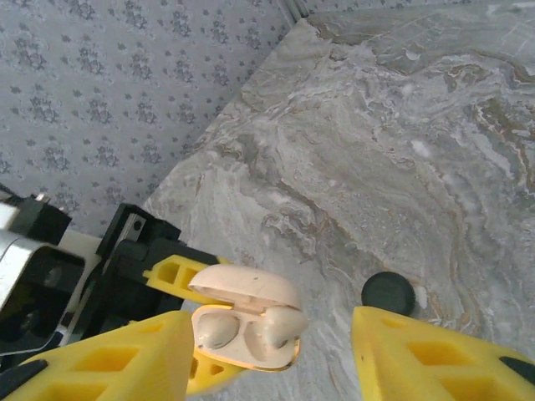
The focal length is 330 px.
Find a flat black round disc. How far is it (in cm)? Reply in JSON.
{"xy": [389, 293], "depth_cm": 30.4}
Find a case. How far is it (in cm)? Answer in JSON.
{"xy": [252, 356], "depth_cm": 13.5}
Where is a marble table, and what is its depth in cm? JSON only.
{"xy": [402, 150], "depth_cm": 40.4}
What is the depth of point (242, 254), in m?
0.451
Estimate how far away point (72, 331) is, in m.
0.164
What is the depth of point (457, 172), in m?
0.352
